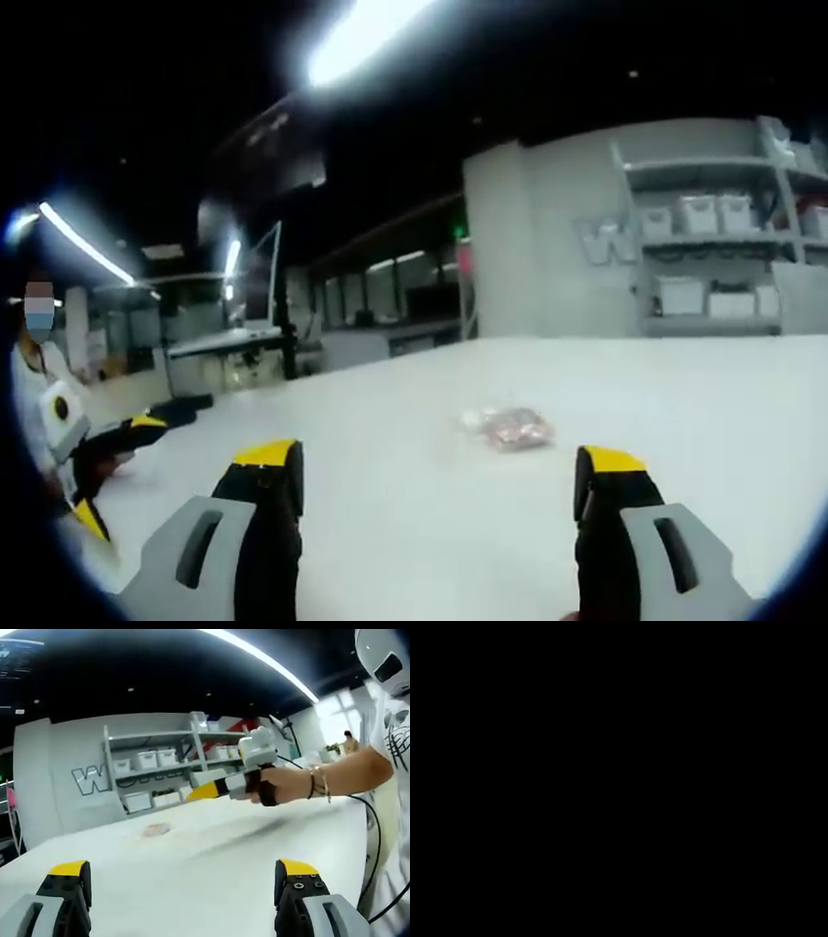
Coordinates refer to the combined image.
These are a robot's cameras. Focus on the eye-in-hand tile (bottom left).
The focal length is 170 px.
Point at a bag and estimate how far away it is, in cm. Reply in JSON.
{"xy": [156, 830], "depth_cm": 48.5}
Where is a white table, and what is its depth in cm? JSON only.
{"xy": [187, 869], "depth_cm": 21.4}
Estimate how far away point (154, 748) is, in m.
3.384
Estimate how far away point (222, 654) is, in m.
2.277
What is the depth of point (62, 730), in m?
2.595
